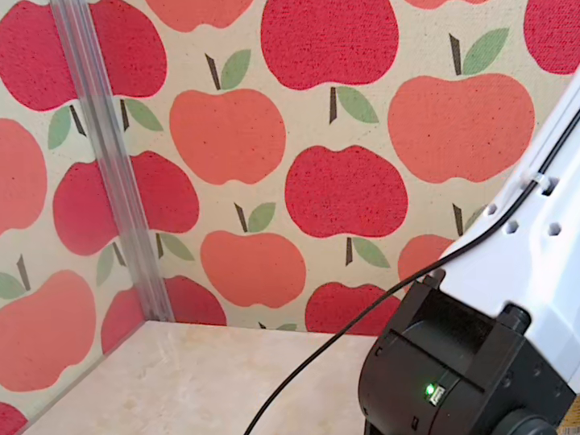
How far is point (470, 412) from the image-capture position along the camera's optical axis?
0.194 metres

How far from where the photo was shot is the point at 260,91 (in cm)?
80.4

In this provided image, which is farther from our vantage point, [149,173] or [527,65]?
[149,173]

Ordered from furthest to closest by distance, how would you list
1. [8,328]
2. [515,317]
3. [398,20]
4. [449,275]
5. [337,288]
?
[337,288], [8,328], [398,20], [449,275], [515,317]

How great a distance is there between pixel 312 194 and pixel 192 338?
28.1 cm

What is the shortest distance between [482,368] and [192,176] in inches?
29.06

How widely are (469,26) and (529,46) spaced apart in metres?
0.076

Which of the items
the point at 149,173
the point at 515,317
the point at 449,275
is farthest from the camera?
the point at 149,173

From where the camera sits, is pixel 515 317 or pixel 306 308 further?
pixel 306 308

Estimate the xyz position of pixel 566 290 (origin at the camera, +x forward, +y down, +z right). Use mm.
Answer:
(207, 28, 115)

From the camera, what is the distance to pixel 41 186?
82.6 cm

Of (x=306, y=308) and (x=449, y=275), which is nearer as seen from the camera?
(x=449, y=275)

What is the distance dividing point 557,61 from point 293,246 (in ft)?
1.470

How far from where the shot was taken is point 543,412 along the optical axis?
20.1cm

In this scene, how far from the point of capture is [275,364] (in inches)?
29.73

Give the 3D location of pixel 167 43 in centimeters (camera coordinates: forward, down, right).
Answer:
(83.8, -22.3, -16.3)

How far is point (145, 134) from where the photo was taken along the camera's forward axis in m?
0.907

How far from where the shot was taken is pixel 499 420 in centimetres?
19.4

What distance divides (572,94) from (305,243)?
24.30 inches

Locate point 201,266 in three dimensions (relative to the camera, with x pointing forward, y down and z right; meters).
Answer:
(0.952, 0.082, -0.142)

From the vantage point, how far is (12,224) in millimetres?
781

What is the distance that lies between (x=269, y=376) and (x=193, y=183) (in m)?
0.323

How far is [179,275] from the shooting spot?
977 mm
